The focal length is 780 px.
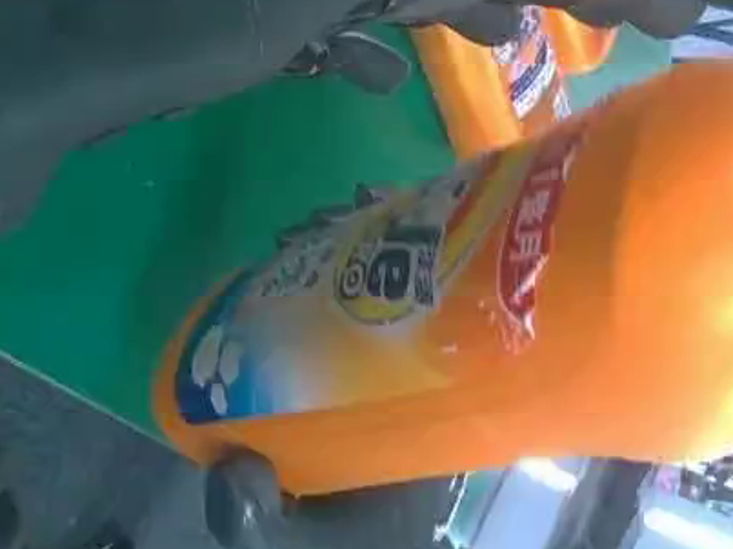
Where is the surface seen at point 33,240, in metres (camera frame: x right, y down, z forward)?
(-0.110, -0.012, 0.292)

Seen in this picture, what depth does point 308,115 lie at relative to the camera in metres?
0.398

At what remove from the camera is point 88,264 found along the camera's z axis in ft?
1.030

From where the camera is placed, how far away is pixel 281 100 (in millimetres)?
378

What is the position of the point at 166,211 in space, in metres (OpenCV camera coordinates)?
(-0.079, -0.026, 0.340)

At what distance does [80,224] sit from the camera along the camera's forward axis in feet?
1.004

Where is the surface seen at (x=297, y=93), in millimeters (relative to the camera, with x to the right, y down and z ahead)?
(-32, -88, 388)

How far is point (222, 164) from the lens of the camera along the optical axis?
0.358 meters

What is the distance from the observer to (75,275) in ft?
1.018

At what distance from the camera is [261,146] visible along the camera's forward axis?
37.6 centimetres

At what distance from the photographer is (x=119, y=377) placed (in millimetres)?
345

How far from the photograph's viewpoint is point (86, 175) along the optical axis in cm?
30.1
